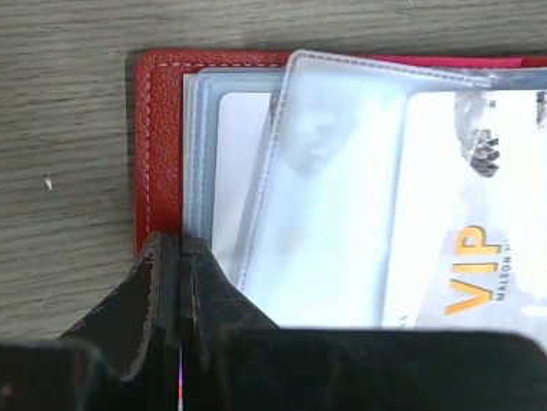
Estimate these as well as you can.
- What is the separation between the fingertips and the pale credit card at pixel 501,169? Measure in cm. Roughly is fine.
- roughly 9 centimeters
